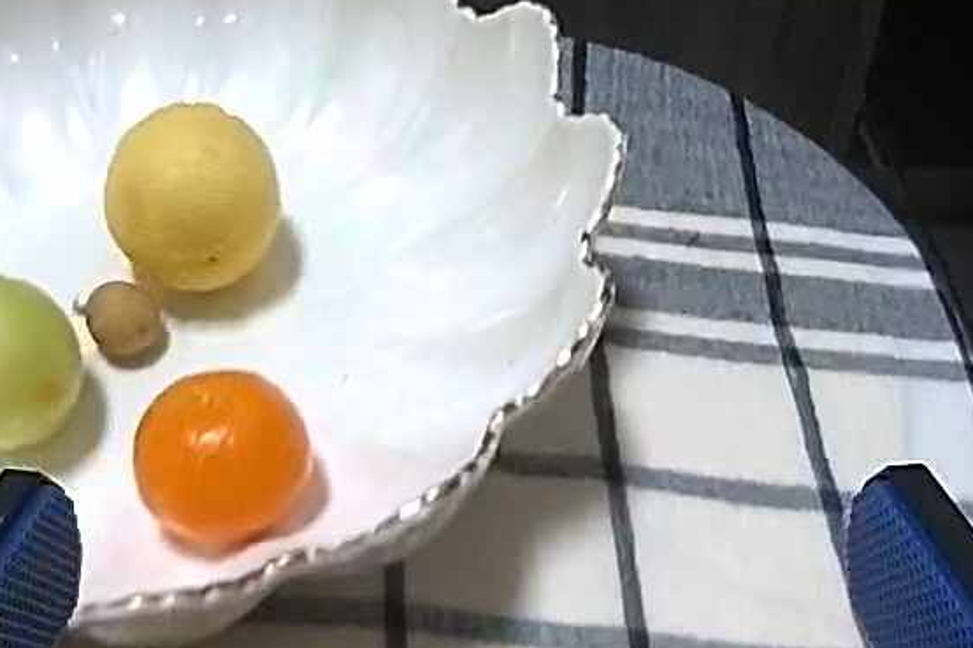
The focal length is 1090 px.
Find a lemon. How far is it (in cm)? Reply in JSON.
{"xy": [195, 185], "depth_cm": 31.5}
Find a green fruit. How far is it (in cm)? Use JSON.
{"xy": [0, 360], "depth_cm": 26.7}
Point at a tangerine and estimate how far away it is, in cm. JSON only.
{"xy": [225, 455], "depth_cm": 25.3}
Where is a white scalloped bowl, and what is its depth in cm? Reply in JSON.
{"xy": [429, 288], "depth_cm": 33.7}
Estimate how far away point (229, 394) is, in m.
0.26
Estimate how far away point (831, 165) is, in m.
0.40
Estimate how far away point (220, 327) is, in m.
0.34
